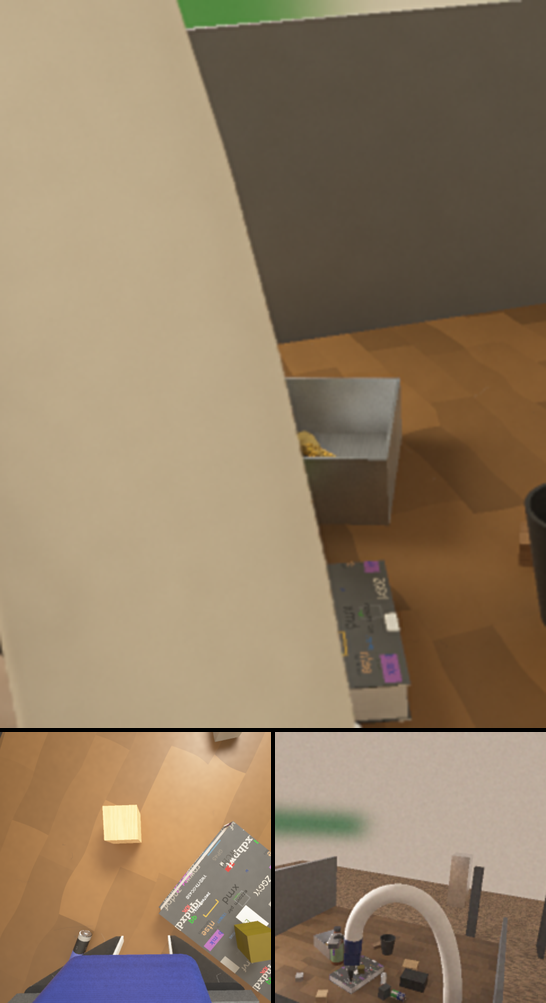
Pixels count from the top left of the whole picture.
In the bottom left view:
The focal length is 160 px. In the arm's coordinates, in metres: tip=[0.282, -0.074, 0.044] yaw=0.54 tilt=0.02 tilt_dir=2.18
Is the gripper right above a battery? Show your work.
Battery: pixel (81, 943)
Where the gripper would land: (150, 908)
Error right in the picture ≈ -0.079 m
Error up in the picture ≈ -0.036 m
Picture right, in the arm's axes = (cos(yaw), sin(yaw)) = (cos(0.54), sin(0.54)) = (0.858, 0.514)
Picture up, in the arm's axes = (-sin(yaw), cos(yaw)) = (-0.514, 0.858)
Move = error right · picture right + error up · picture up = -0.079 · (0.858, 0.514) + (-0.036) · (-0.514, 0.858) = (-0.049, -0.071) m
New position = tip + move = (0.282, -0.074) + (-0.049, -0.071) = (0.233, -0.145) m
Distance to move = √((-0.049)² + (-0.071)²) = 0.086 m
Lined up (within 0.02 m)? 0.086 ≥ 0.02, so no
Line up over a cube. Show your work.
Cube: pixel (122, 824)
Where the gripper would land: (150, 908)
Error right in the picture ≈ -0.025 m
Error up in the picture ≈ 0.094 m
Picture right, in the arm's axes = (cos(yaw), sin(yaw)) = (cos(0.54), sin(0.54)) = (0.858, 0.514)
Picture up, in the arm's axes = (-sin(yaw), cos(yaw)) = (-0.514, 0.858)
Move = error right · picture right + error up · picture up = -0.025 · (0.858, 0.514) + 0.094 · (-0.514, 0.858) = (-0.070, 0.068) m
New position = tip + move = (0.282, -0.074) + (-0.070, 0.068) = (0.212, -0.006) m
Distance to move = √((-0.070)² + 0.068²) = 0.098 m
Already lined up (within 0.02 m)? 0.098 ≥ 0.02, so no
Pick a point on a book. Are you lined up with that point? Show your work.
Book: pixel (264, 898)
Where the gripper would land: (150, 908)
Error right in the picture ≈ 0.123 m
Error up in the picture ≈ 0.017 m
Picture right, in the arm's axes = (cos(yaw), sin(yaw)) = (cos(0.54), sin(0.54)) = (0.858, 0.514)
Picture up, in the arm's axes = (-sin(yaw), cos(yaw)) = (-0.514, 0.858)
Move = error right · picture right + error up · picture up = 0.123 · (0.858, 0.514) + 0.017 · (-0.514, 0.858) = (0.097, 0.078) m
New position = tip + move = (0.282, -0.074) + (0.097, 0.078) = (0.379, 0.004) m
Distance to move = √(0.097² + 0.078²) = 0.124 m
Lined up (within 0.02 m)? 0.124 ≥ 0.02, so no
